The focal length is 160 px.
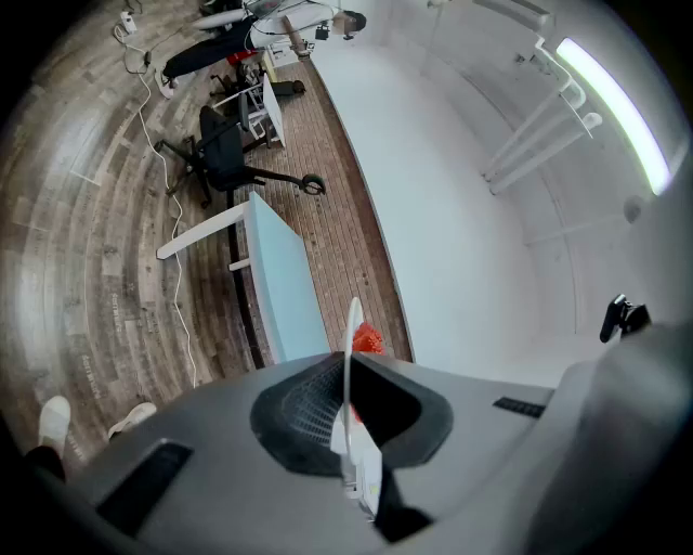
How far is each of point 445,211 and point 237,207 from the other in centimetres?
154.1

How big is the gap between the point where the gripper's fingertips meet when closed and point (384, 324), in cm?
132.2

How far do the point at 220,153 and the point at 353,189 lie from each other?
1.103 metres

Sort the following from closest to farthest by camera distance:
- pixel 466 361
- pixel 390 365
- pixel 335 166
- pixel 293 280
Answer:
pixel 390 365 → pixel 293 280 → pixel 466 361 → pixel 335 166

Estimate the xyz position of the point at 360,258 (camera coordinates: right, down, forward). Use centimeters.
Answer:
(11.3, -14.1, 137.6)

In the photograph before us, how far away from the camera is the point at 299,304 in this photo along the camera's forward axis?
0.871 meters

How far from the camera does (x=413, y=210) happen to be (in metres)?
1.276

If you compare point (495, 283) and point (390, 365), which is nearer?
point (390, 365)

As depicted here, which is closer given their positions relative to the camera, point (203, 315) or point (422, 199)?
point (203, 315)

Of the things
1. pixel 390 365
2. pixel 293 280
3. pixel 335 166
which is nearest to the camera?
pixel 390 365

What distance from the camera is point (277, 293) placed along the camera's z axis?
25.07 inches

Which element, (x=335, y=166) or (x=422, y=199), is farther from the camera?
(x=335, y=166)

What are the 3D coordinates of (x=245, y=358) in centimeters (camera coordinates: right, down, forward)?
(-90.9, 74.7, 123.6)

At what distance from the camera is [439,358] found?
1186 millimetres

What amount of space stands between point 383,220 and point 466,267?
83.1 centimetres

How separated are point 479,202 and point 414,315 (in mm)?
1318

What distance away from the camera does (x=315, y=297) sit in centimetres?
131.0

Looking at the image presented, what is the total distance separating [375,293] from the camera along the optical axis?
1357mm

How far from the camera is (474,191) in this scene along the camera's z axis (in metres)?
1.297

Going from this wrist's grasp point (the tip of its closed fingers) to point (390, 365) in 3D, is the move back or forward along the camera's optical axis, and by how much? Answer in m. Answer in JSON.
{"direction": "back", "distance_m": 0.026}

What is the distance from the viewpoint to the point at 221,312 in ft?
3.666

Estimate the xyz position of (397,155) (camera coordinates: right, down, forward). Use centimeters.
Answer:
(48.9, -114.4, 132.1)

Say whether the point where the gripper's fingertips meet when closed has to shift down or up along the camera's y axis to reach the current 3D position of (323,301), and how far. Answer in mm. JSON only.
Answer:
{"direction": "down", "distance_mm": 171}

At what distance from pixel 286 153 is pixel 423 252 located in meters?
1.704

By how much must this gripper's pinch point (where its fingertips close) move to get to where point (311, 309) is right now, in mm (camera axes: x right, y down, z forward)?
(-249, 181, 975)

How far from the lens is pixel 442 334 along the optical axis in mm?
1201

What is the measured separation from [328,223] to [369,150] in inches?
32.78
